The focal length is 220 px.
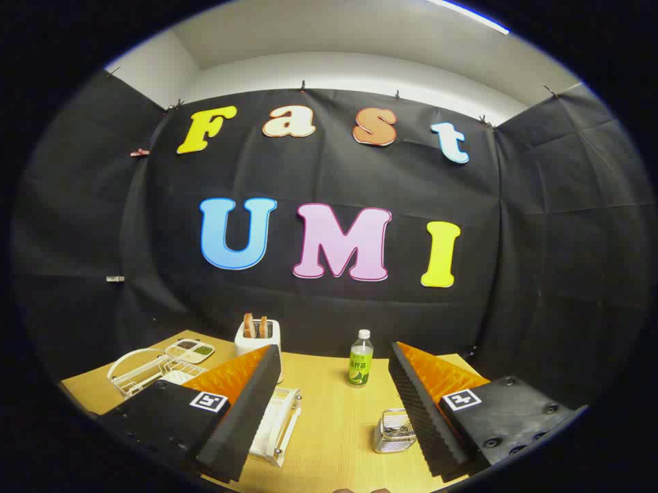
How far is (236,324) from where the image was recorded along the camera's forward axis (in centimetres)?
79.9

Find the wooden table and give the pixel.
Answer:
(334,424)

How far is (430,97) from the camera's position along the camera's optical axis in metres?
0.902

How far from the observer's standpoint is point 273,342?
1.740ft

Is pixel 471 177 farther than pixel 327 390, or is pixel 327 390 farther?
pixel 471 177

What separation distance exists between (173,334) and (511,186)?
186.3 cm

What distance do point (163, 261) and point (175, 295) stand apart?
18.1 centimetres

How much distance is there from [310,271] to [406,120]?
2.964ft

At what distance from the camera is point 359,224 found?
2.697ft

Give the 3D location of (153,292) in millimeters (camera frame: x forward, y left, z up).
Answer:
(785, 818, -228)

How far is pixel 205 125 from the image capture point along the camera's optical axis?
0.823 meters

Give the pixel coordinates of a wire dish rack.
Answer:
(144,370)

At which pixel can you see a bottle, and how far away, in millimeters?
[360, 359], 511 millimeters

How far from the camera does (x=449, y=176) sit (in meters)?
0.854

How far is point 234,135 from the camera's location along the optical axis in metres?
0.825

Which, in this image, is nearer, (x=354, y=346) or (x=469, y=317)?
(x=354, y=346)

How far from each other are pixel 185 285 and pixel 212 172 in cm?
55.6

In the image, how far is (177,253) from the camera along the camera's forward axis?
798 mm

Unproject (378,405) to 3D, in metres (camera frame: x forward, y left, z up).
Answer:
(0.437, -0.125, -0.478)

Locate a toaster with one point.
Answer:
[258,335]

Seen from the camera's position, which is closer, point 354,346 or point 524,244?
point 354,346

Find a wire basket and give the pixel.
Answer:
(393, 429)
